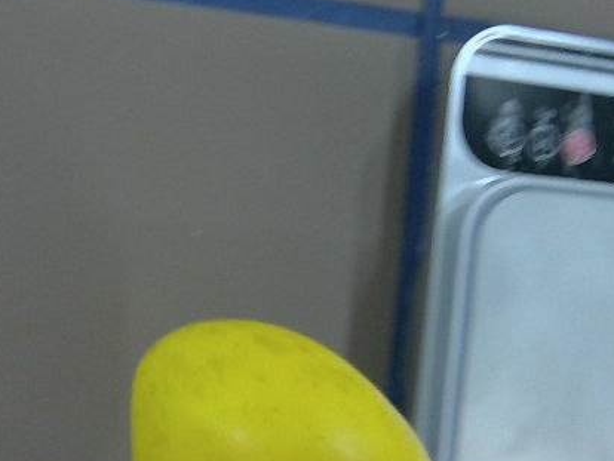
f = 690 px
Of the point at (x=604, y=157) and the point at (x=2, y=288), the more remote from the camera is the point at (x=604, y=157).
The camera is separated from the point at (x=515, y=226) by 241 millimetres.
Taking depth into account, the point at (x=2, y=288) and the point at (x=375, y=215) are 137 millimetres apart.
